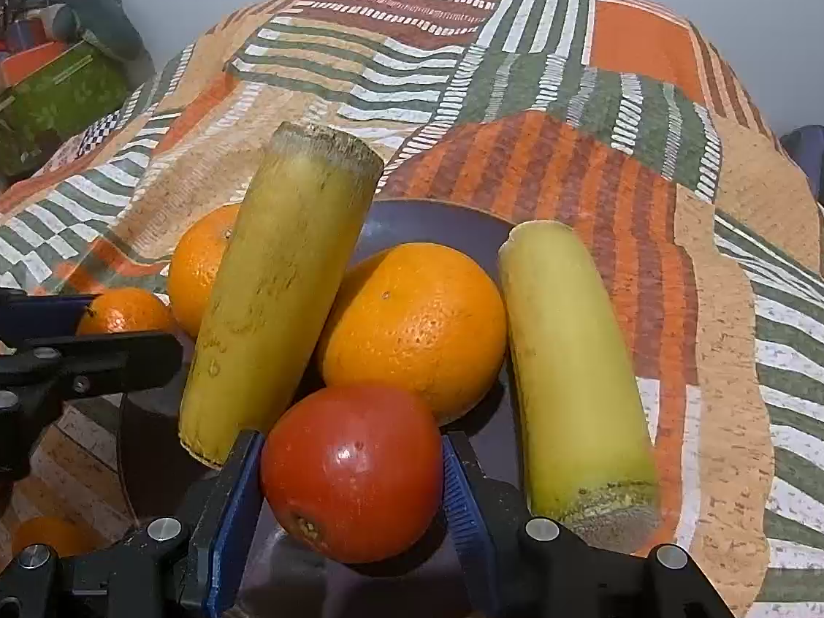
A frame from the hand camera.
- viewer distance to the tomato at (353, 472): 9.2 centimeters
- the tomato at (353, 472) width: 4.3 centimeters
